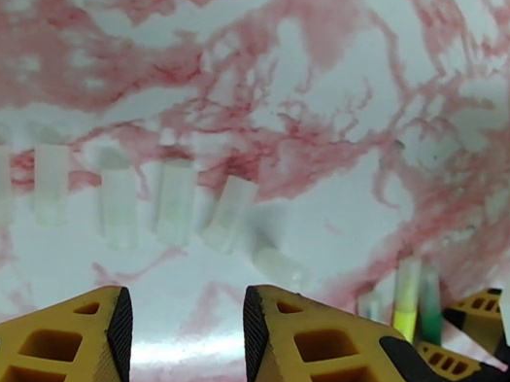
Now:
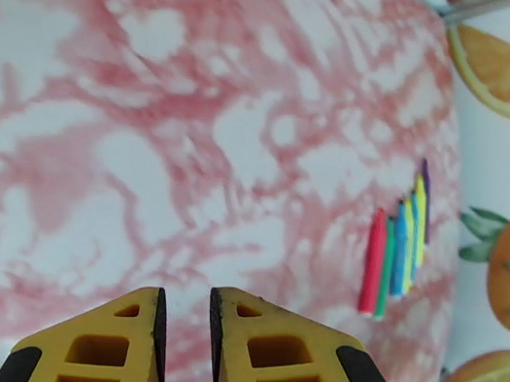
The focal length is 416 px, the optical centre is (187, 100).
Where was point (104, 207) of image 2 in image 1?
[371, 45]
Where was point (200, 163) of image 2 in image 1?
[441, 11]
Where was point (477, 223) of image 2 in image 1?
out of view
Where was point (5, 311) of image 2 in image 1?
[277, 162]
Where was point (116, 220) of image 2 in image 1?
[382, 59]
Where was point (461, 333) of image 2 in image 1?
out of view
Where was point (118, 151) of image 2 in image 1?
out of view
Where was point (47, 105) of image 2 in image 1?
out of view
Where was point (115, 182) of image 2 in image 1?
[377, 20]
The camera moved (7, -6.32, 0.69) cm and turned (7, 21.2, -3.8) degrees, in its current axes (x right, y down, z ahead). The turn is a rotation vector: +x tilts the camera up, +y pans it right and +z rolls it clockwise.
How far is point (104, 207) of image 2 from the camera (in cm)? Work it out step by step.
Same point in image 1: (371, 45)
Lens distortion: too large to triangulate
Depth ≈ 24.0 cm
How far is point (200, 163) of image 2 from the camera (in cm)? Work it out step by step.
Same point in image 1: (441, 11)
Lens distortion: too large to triangulate
Depth ≈ 28.5 cm
